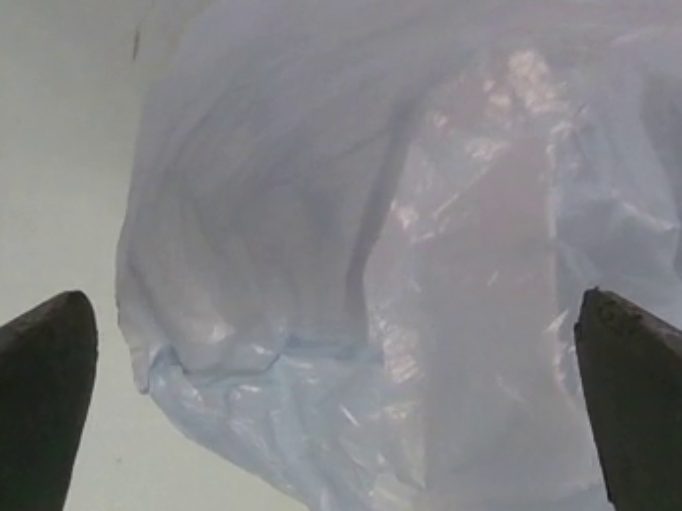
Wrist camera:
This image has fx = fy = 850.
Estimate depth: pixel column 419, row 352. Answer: roughly 187 millimeters
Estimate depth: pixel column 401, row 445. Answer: roughly 193 millimeters
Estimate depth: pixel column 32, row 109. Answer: roughly 428 millimeters
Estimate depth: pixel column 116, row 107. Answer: roughly 446 millimeters
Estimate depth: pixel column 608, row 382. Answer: roughly 133 millimeters
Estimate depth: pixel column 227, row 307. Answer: roughly 187 millimeters
